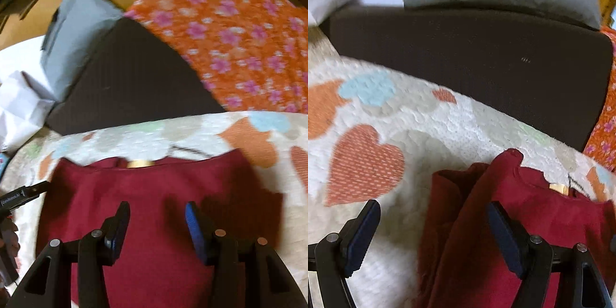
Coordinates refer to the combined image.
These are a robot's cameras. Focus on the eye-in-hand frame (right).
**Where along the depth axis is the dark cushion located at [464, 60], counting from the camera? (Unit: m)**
It's 0.267 m away.

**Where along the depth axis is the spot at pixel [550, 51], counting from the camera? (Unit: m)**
It's 0.231 m away.

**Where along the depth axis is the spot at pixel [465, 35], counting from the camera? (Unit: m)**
It's 0.240 m away.

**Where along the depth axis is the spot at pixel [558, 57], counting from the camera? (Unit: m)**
It's 0.234 m away.

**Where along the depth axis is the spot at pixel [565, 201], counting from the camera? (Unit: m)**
It's 0.208 m away.

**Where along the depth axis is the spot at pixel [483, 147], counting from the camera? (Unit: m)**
It's 0.237 m away.

